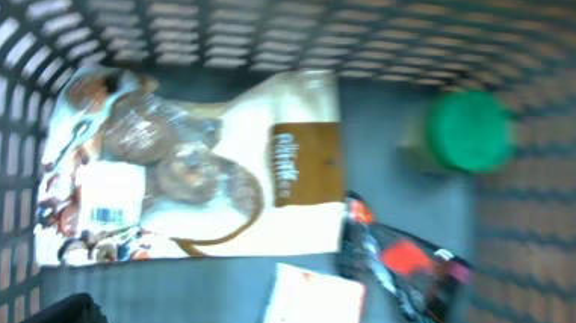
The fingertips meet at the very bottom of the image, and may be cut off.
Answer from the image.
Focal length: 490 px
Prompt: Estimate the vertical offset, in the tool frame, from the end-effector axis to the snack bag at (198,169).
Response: down: 11.2 centimeters

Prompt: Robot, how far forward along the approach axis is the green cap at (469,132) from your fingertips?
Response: 27.5 centimeters

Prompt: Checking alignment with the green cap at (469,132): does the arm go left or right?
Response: right

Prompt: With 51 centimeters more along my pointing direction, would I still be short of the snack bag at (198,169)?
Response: no

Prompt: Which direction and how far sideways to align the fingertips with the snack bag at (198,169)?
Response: left: 11.7 centimeters

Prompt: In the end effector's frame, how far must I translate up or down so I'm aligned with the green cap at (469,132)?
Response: down: 8.3 centimeters

